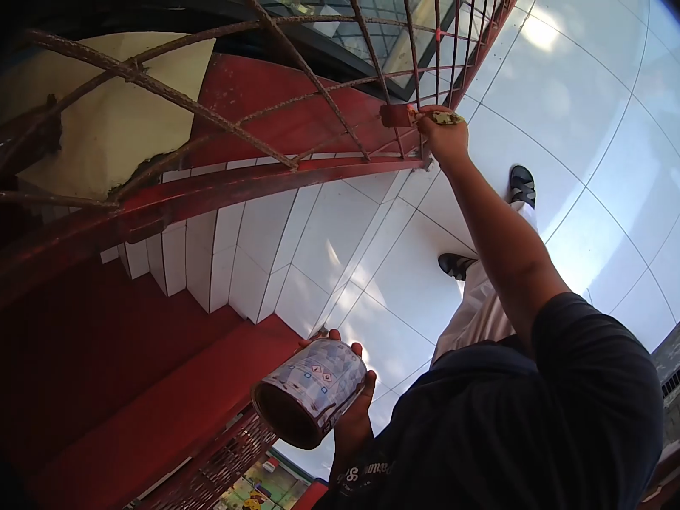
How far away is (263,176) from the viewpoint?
1.091 feet

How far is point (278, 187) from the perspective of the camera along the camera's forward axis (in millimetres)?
364

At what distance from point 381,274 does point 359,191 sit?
0.498m

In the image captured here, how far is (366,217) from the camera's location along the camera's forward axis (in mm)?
1165

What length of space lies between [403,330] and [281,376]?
132.5 centimetres

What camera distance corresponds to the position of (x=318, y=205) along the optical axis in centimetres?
126.7

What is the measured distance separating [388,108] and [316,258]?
99.3 centimetres

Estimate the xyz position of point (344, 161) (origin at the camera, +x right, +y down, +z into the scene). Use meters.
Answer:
(0.008, -0.195, 0.520)

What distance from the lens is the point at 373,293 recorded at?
1497 mm

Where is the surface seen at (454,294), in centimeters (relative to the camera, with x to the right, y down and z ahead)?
(57.2, 19.8, 121.2)

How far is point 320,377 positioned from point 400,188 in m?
1.081

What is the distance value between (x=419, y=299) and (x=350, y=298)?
17.22 inches

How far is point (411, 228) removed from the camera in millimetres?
1247

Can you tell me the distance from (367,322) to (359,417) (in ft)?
4.152

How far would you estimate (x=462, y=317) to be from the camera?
69.7cm

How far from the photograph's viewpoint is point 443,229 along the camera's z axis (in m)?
1.140

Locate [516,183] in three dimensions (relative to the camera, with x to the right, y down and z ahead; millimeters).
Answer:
(736, -306, 886)

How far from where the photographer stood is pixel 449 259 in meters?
1.172
